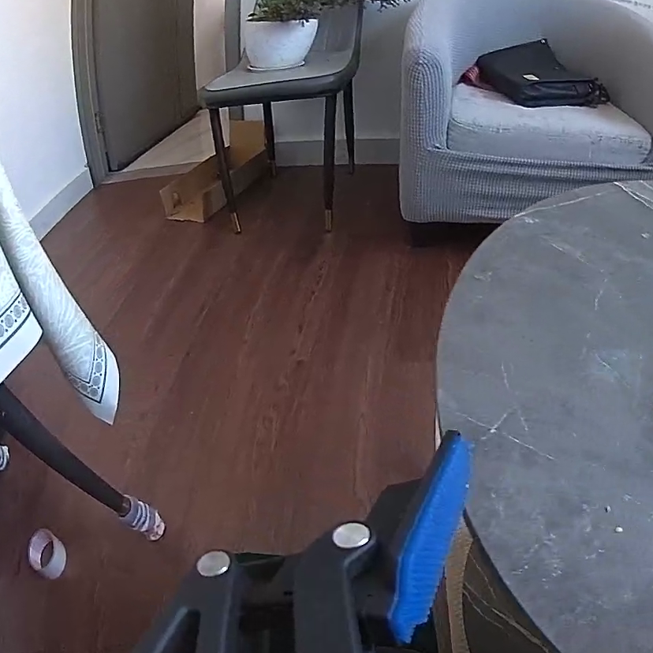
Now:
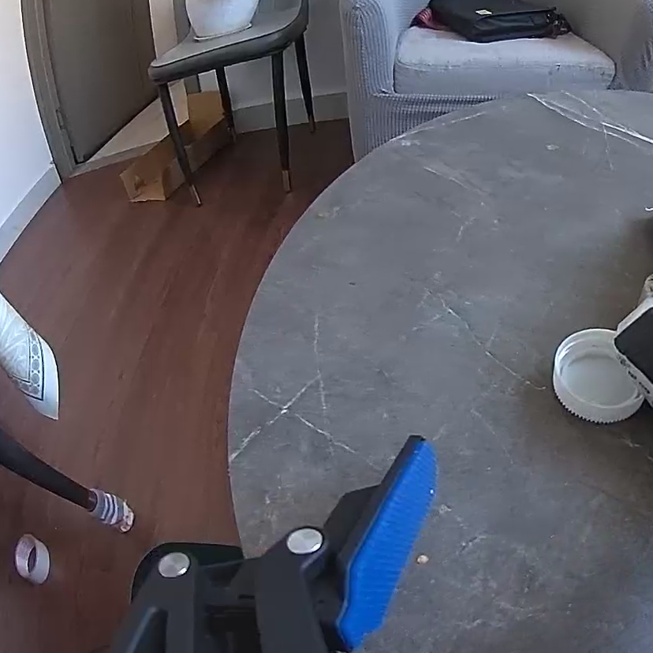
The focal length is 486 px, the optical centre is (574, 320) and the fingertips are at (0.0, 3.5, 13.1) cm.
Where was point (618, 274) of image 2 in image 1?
out of view
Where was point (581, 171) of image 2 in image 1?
out of view
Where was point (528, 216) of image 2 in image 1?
[642, 293]
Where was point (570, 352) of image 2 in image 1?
out of view
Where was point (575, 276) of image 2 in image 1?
out of view
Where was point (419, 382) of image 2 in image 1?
[593, 413]
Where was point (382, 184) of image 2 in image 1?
[521, 256]
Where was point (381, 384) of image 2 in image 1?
[565, 413]
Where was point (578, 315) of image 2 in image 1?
out of view
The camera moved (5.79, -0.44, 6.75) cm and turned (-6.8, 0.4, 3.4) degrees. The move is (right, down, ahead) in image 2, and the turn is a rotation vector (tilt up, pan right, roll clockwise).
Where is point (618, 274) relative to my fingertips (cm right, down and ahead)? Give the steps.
Same point in image 1: out of view, so can't triangulate
Estimated depth ≈ 19.7 cm
Right of the camera = (x - centre x) × depth / focal length = (618 - 574) × 19.7 / 486 = 1.8 cm
Down from the camera = (y - centre y) × depth / focal length = (274 - 320) × 19.7 / 486 = -1.9 cm
Offset = (right, down, depth) - fingertips = (1.8, -1.9, 19.7) - (0.0, 3.5, 13.1) = (1.8, -5.4, 6.6) cm
Between the fingers? no
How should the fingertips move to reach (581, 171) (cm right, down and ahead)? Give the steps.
Same point in image 1: out of view, so can't triangulate
Estimated depth ≈ 25.4 cm
Right of the camera ≈ 0.4 cm
Down from the camera ≈ -8.0 cm
Offset = (right, down, depth) - fingertips = (0.4, -8.0, 25.4) - (0.0, 3.5, 13.1) = (0.4, -11.5, 12.3) cm
Between the fingers? no
